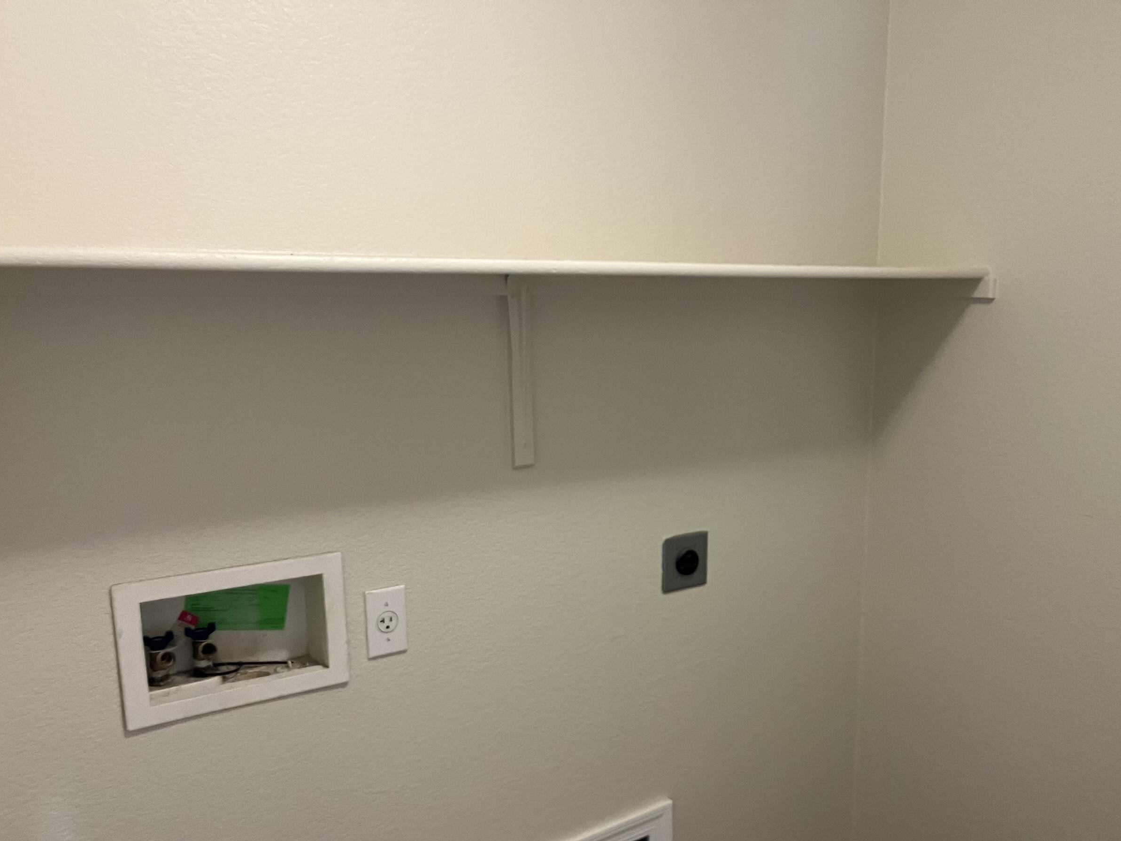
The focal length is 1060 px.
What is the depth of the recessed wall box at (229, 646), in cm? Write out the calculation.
Edges: (117, 658), (344, 625)
Actual span ≈ 36.2 cm
Span in pixels = sqrt((344 - 117)^2 + (658 - 625)^2) = 229 px
Depth = focal length * actual span / span in pixels = 1060 * 36.2 / 229 = 167.6 cm
